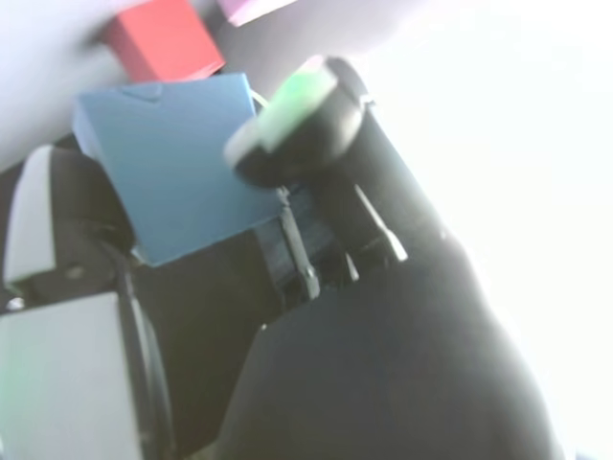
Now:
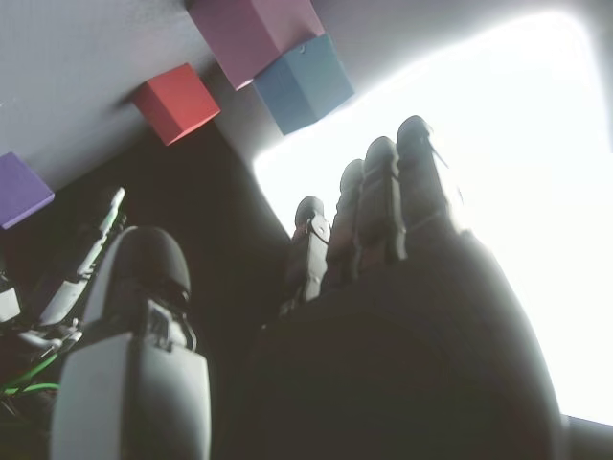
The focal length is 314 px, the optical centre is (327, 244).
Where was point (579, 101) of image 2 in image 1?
out of view
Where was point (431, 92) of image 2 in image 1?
[523, 52]
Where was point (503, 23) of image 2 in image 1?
out of view
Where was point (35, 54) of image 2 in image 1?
out of view
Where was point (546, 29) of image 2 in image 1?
out of view
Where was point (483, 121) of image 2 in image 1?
[593, 103]
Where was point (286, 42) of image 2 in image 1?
out of view
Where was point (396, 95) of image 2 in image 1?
[466, 52]
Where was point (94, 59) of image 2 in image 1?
out of view
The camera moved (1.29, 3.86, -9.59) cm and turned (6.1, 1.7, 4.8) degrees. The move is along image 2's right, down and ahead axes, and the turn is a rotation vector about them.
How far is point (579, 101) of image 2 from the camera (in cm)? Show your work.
In image 1: out of view, so can't triangulate
Estimated depth ≈ 28.0 cm
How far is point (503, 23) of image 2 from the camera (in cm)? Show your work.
In image 1: out of view, so can't triangulate
Estimated depth ≈ 26.7 cm
